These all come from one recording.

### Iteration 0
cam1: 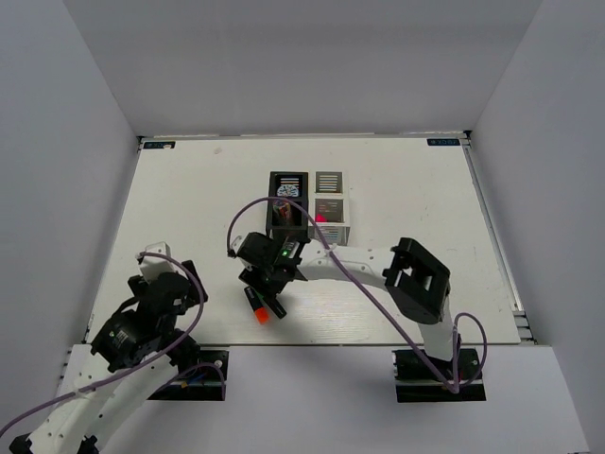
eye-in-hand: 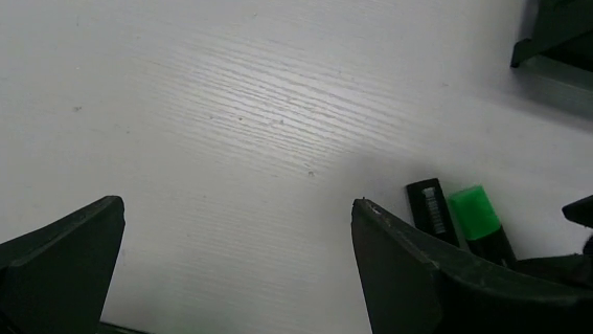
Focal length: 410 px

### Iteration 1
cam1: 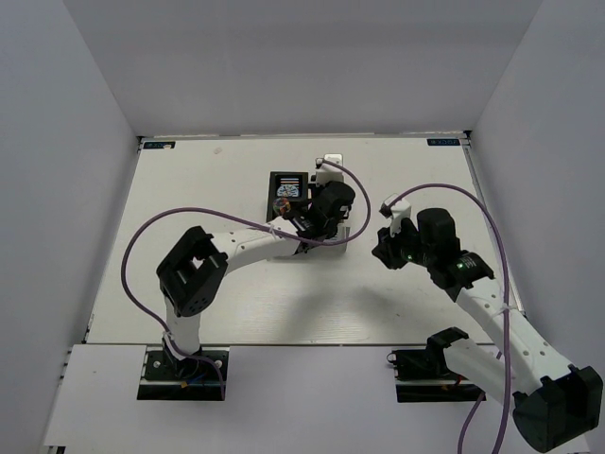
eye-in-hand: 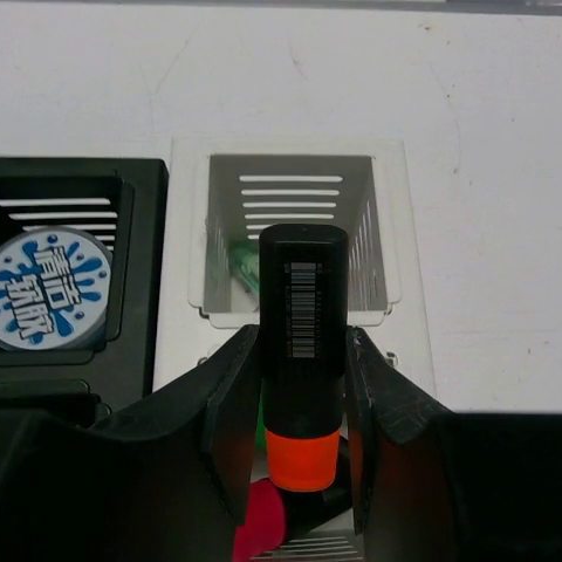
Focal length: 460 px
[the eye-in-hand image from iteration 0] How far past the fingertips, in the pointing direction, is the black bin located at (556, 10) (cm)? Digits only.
18.0
